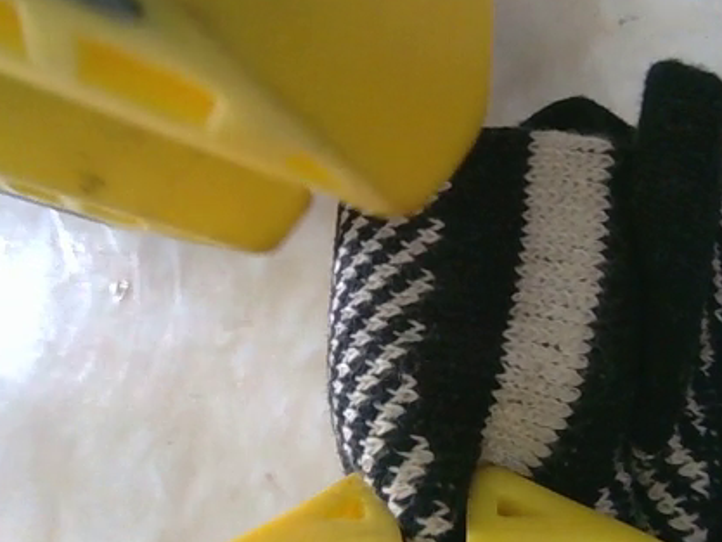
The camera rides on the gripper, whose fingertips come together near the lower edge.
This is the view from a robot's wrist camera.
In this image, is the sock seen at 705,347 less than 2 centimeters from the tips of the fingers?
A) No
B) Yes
A)
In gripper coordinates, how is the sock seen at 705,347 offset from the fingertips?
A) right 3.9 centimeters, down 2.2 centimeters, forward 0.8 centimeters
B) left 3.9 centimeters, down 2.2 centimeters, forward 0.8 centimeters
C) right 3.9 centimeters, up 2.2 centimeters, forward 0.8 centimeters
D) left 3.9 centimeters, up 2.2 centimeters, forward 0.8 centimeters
C)
